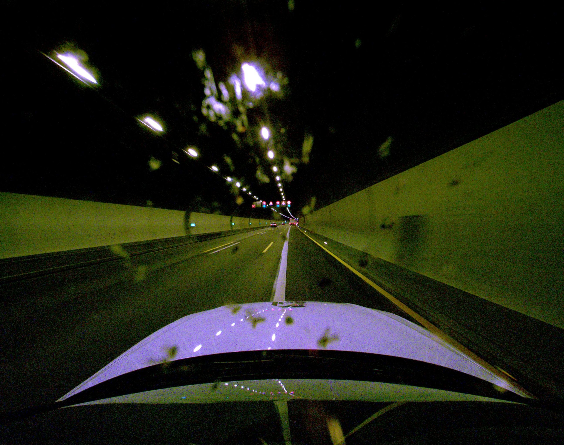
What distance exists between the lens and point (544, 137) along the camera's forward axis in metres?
3.01

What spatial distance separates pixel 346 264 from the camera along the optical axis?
759cm

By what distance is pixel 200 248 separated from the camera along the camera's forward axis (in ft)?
42.0

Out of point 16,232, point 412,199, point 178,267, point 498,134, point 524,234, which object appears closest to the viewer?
point 524,234

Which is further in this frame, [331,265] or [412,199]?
[331,265]

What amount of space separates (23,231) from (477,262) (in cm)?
1772

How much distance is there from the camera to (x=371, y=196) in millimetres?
9460

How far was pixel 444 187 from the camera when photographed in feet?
16.5

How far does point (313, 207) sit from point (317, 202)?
19.1 ft

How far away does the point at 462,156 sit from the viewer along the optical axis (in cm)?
439

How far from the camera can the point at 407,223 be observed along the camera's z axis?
6.67 meters

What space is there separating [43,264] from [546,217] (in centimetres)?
1184

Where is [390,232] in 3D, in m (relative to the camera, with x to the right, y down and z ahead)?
(3.82, 0.41, 7.76)

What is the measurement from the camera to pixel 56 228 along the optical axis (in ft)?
38.7

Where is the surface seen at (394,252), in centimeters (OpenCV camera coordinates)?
(366, 105, 711)

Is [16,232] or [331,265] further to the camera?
[16,232]

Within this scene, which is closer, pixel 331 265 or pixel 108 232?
pixel 331 265

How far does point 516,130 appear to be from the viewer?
3.34 meters

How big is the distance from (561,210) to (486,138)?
1.63m

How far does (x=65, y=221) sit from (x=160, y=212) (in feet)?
28.8

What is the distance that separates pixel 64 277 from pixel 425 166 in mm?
10288

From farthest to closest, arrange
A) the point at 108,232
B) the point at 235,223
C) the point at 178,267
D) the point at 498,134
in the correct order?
the point at 235,223 → the point at 108,232 → the point at 178,267 → the point at 498,134

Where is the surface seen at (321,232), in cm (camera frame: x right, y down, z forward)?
(398, 128, 2369)
